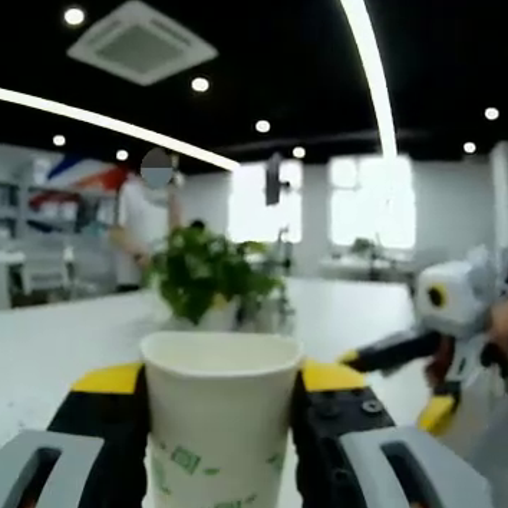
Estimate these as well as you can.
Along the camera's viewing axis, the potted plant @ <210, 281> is 74.7 cm out.
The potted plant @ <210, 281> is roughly 29.7 cm across.
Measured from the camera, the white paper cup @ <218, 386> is 7.8 cm away.
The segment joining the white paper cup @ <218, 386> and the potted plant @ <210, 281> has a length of 67.3 cm.
